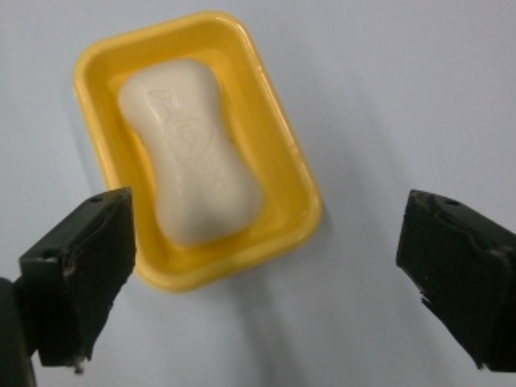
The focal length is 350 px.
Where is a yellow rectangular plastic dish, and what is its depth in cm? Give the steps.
Location: (205, 36)
Edges: (155, 26), (241, 269)
Apparent span = sqrt((241 - 155)^2 + (269 - 26)^2) = 258 px
Physical span ≈ 12.9 cm
Distance from the camera = focal length * physical span / apparent span = 350 * 12.9 / 258 = 17.5 cm
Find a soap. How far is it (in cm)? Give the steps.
Location: (210, 194)
Edges: (161, 64), (220, 238)
Apparent span = sqrt((220 - 161)^2 + (238 - 64)^2) = 184 px
Physical span ≈ 8.7 cm
Distance from the camera = focal length * physical span / apparent span = 350 * 8.7 / 184 = 16.5 cm
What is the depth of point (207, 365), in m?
0.18
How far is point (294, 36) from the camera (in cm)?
22.7
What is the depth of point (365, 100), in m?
0.22
